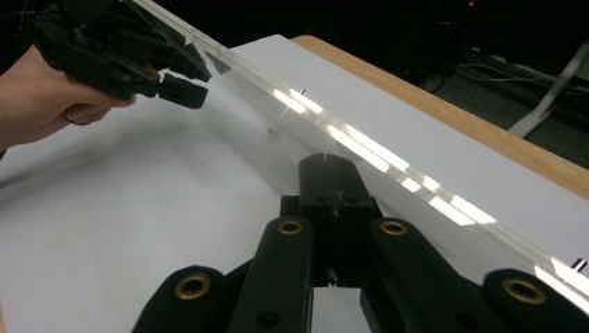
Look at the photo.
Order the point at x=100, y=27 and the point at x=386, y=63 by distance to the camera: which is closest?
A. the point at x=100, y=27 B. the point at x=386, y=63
A
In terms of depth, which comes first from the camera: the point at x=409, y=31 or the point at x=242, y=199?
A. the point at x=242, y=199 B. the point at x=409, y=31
A
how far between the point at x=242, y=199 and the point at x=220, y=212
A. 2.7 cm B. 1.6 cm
A
